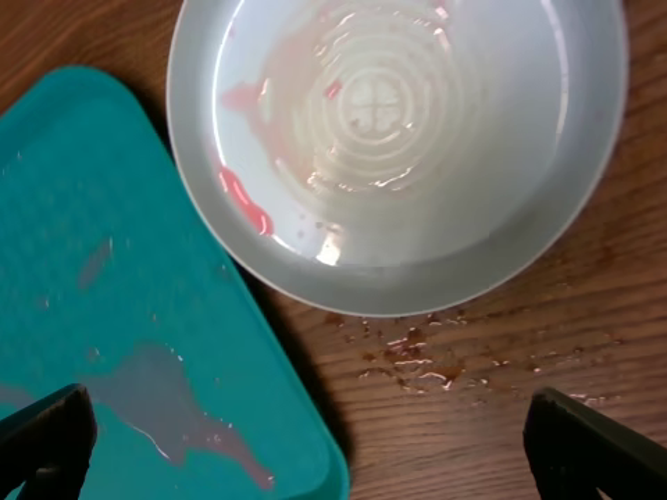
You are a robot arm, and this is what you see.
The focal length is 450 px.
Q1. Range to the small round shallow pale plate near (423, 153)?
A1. ~206 millimeters

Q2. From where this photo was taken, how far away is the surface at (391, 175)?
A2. ~212 millimeters

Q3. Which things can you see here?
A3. A pale round dish, a teal tray, spilled liquid, a wooden surface and dark gripper tips.

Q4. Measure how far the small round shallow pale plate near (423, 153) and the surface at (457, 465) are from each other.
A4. ~171 millimeters

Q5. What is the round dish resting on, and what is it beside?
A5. It rests on the wooden surface next to the teal tray.

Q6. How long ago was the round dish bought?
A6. The photo can't show that.

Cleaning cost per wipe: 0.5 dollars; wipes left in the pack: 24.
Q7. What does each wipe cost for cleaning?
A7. 0.5 dollars

